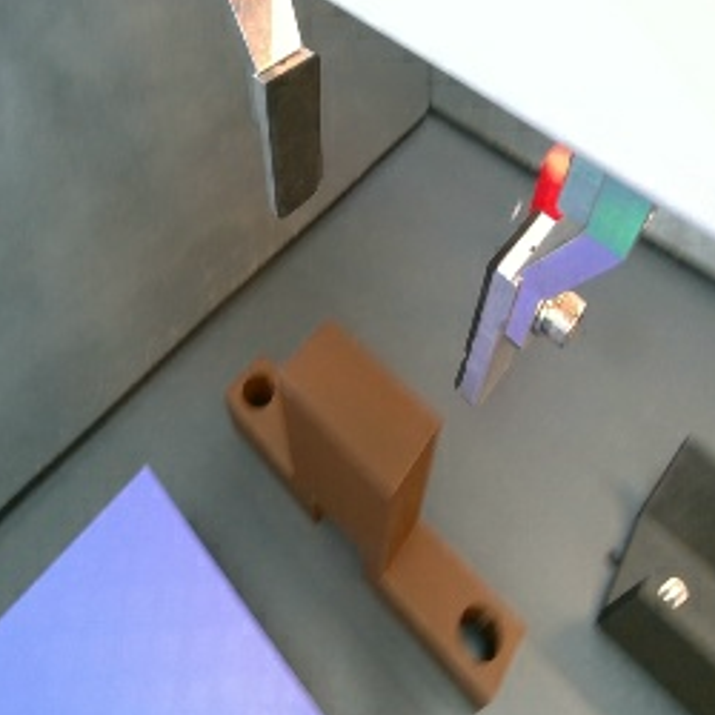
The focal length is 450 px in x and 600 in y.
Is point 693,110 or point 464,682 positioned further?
point 464,682

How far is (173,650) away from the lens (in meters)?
0.173

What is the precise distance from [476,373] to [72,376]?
0.247 meters

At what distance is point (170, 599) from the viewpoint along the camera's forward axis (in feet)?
0.596

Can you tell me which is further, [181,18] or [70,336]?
[181,18]

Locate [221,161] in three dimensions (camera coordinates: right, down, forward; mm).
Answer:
(-97, -105, 317)

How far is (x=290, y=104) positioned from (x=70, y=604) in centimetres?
17.3

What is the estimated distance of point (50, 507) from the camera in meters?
0.256

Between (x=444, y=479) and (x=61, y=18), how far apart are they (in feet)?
1.004

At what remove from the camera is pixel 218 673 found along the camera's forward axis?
0.556 feet

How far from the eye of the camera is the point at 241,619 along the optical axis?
0.586 feet

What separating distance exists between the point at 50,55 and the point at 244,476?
21.8 cm

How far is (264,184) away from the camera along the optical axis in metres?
0.337

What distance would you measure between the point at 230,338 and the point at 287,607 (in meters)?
0.145

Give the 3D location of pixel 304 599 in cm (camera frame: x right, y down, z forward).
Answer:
(-2.8, 9.6, 23.5)

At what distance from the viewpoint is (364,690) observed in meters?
0.215

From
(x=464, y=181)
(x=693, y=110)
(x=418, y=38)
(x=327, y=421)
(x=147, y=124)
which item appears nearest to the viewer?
(x=693, y=110)

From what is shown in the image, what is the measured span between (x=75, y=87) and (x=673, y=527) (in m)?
0.392

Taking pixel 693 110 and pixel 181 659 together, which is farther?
pixel 181 659

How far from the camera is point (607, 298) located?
33.3 centimetres

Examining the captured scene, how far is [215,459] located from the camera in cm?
27.1

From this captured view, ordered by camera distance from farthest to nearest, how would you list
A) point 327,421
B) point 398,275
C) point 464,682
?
point 398,275 > point 464,682 > point 327,421

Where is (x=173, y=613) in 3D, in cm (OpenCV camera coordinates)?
(-7.5, 7.8, 17.9)
